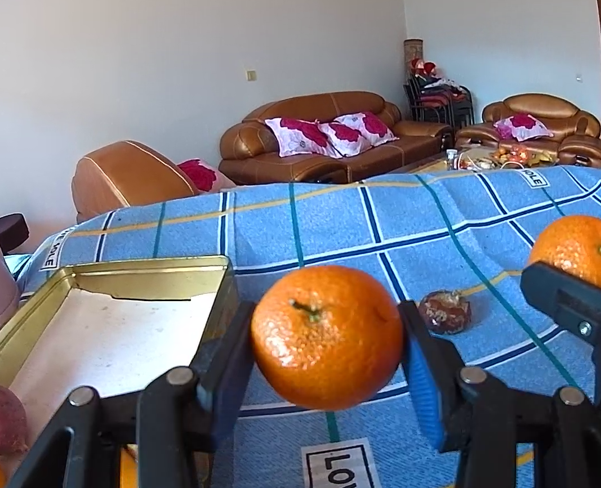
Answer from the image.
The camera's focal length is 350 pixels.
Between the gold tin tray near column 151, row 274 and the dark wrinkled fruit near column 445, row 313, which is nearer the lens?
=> the dark wrinkled fruit
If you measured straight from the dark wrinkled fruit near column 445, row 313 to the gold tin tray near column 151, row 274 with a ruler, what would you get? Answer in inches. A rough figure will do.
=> 10 inches
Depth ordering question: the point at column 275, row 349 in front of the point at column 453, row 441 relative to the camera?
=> no
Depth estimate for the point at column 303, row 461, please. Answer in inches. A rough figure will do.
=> 6 inches
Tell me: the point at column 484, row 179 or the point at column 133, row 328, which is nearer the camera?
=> the point at column 133, row 328
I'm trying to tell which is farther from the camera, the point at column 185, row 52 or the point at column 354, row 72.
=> the point at column 354, row 72
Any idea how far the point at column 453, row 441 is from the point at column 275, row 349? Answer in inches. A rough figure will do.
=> 2 inches
